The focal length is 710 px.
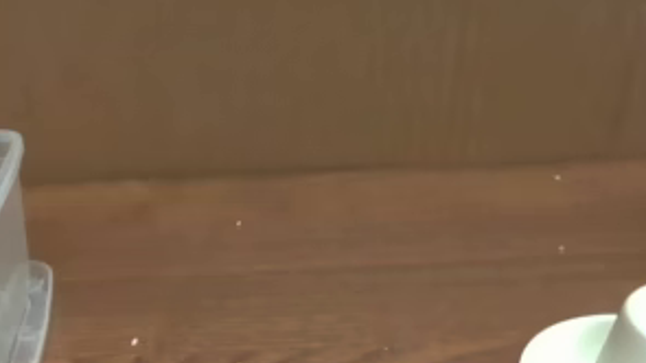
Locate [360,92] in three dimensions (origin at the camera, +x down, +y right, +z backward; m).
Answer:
(-0.071, 0.028, -0.609)

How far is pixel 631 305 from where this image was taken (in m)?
0.289

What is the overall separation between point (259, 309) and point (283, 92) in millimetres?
224

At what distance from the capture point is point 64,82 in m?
0.567

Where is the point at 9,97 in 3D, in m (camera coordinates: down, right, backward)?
(-0.070, -0.257, -0.565)

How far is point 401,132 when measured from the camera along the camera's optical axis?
24.71 inches

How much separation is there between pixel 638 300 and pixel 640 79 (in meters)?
0.398

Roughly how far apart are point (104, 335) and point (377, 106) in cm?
31.5

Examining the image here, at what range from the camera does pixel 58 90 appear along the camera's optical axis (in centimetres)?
57.0

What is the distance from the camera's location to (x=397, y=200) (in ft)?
1.910

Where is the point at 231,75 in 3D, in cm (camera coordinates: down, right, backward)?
(-8.5, -7.6, -58.7)

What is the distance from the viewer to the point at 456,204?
57.6cm

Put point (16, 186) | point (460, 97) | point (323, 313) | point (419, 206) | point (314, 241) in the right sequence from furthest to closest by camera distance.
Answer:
point (460, 97), point (419, 206), point (314, 241), point (323, 313), point (16, 186)

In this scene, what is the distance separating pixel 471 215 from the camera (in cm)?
56.0

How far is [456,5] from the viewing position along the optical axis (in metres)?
0.593

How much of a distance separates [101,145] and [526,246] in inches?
13.61

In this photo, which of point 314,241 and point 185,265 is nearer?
point 185,265

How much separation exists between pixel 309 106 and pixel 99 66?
174 millimetres

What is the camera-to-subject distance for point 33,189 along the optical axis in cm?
58.5

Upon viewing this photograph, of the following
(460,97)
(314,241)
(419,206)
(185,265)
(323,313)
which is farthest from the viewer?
(460,97)

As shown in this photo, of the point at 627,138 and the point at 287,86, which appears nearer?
the point at 287,86

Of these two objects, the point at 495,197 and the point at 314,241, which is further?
the point at 495,197

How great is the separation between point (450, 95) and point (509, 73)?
4.9 cm
